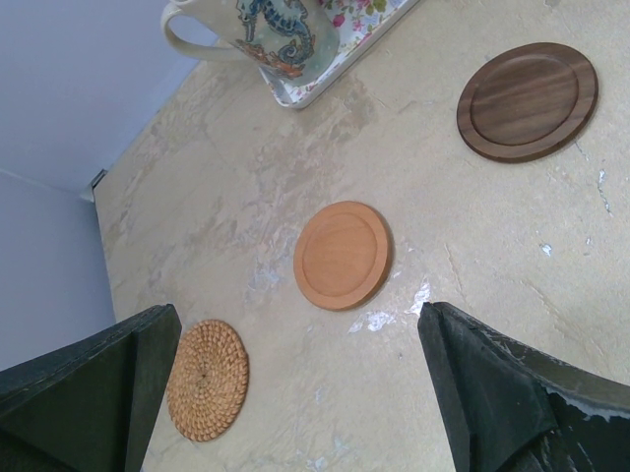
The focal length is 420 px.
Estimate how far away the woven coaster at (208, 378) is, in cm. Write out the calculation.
Actual span ≈ 10.8 cm
Edge pixels: (191, 440), (225, 323)
Apparent span = √((225 − 191)² + (440 − 323)²) = 122 px
Depth = focal length × actual span / apparent span = 420 × 10.8 / 122 = 37.2 cm
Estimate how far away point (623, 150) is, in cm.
25.2
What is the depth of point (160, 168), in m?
0.55
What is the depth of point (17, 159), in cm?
59.4
